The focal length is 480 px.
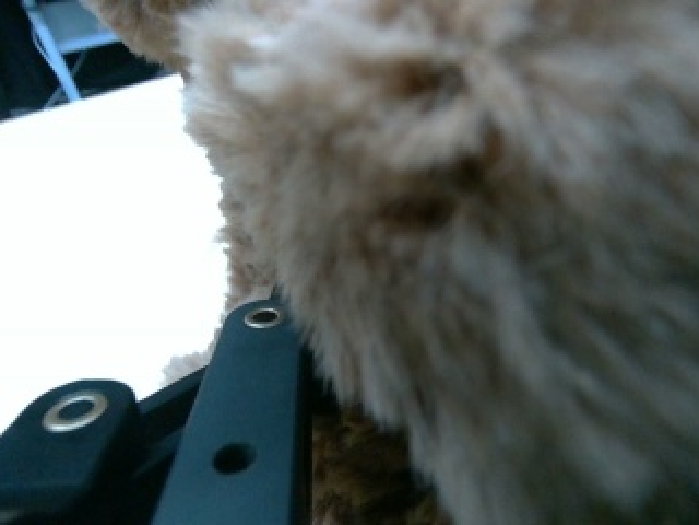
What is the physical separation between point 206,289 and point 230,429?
0.594 feet

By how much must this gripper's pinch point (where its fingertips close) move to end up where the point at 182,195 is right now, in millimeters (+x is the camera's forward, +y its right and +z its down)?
(190, -114, -36)

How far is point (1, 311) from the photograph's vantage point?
236 millimetres

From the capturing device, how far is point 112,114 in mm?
381

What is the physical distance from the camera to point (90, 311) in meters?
0.232

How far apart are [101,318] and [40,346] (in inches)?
1.03

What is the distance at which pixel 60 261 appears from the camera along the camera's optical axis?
10.23 inches

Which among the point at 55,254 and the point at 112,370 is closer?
the point at 112,370

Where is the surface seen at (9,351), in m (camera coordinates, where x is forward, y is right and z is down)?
(0.218, -0.149, 0.039)

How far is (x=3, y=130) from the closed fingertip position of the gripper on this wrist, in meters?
0.390

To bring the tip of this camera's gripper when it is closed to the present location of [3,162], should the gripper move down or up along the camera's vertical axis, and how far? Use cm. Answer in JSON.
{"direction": "up", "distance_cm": 6.3}

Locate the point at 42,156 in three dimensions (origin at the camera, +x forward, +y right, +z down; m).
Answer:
(0.340, -0.211, -0.073)

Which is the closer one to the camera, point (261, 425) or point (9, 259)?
point (261, 425)

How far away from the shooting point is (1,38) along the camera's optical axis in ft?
5.391

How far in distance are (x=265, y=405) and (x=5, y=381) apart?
0.192 m

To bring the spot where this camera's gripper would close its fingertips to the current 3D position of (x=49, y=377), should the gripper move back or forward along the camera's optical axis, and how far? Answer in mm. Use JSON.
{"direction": "forward", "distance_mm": 99}

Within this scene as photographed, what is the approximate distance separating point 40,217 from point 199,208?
93 mm

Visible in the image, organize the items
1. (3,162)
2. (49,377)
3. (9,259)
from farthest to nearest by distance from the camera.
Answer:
(3,162)
(9,259)
(49,377)

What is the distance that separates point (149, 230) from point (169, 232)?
0.47 inches

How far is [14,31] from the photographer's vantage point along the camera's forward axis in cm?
163.6

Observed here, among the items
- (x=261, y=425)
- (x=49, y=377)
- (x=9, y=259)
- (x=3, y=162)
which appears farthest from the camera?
(x=3, y=162)

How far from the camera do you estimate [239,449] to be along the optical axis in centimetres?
6.2

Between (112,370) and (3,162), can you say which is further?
(3,162)

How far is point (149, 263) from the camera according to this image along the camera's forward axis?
25.4cm

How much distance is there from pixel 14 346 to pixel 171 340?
7.0 centimetres

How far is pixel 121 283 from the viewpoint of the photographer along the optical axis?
0.801 ft

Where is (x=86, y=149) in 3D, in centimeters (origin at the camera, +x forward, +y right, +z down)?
(34.4, -18.3, -7.9)
